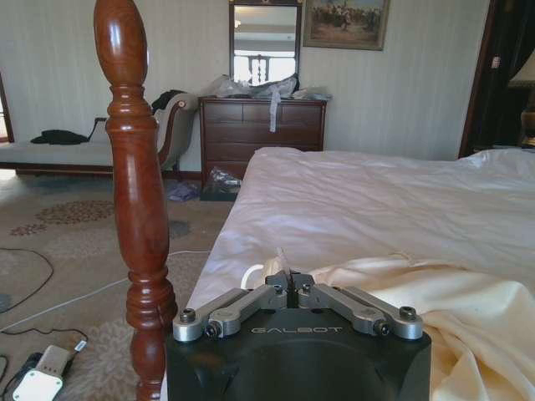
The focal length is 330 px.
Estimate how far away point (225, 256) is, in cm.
57.4
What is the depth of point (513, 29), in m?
3.103
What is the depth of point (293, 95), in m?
3.089
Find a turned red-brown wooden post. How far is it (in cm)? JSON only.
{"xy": [119, 31], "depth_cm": 51.3}
